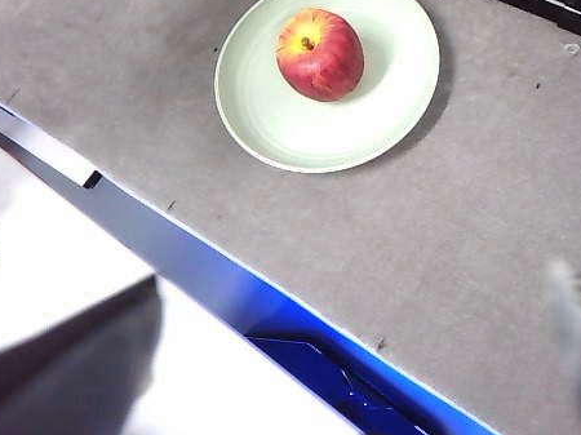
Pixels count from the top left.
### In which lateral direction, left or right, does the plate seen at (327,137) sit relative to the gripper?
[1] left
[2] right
1

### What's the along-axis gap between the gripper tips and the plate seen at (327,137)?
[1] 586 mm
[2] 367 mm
2

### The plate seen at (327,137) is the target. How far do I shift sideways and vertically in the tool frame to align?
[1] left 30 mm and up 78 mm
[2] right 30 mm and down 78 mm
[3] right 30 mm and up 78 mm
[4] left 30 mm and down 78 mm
4

